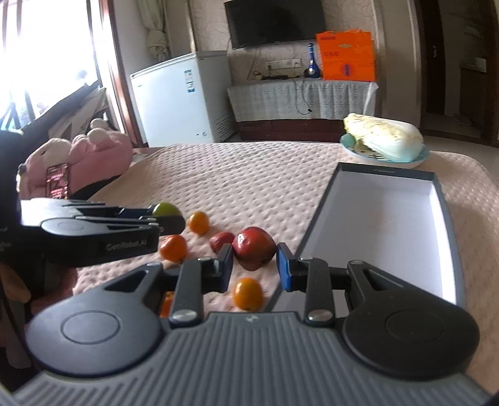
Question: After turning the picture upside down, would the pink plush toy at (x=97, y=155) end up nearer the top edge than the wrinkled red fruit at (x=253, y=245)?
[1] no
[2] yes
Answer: 1

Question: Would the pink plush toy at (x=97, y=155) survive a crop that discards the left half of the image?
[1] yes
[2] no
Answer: 2

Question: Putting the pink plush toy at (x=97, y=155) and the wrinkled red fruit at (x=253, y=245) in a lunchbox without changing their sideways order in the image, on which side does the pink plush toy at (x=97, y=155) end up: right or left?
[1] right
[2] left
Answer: 2

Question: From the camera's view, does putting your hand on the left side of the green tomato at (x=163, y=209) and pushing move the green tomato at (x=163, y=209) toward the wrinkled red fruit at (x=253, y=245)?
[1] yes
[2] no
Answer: 1

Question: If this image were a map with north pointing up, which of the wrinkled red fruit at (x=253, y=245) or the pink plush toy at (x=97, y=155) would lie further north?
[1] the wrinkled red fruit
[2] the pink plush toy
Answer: 2

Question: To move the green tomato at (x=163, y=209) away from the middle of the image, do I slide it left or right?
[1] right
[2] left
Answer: 2

